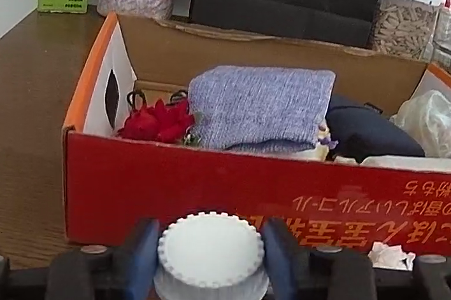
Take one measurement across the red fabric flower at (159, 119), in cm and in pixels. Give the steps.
Physical span ≈ 4.2 cm
Endpoints: (125, 119), (193, 119)
Span in the image = 193 - 125 = 68 px
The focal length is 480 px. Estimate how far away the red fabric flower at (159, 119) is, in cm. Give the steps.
Depth = focal length · physical span / span in the image = 480 · 4.2 / 68 = 29.6 cm
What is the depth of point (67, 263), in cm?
9.1
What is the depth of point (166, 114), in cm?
29.6
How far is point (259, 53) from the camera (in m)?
0.44
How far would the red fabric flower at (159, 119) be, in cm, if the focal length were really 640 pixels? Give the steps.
Depth = focal length · physical span / span in the image = 640 · 4.2 / 68 = 39.5 cm
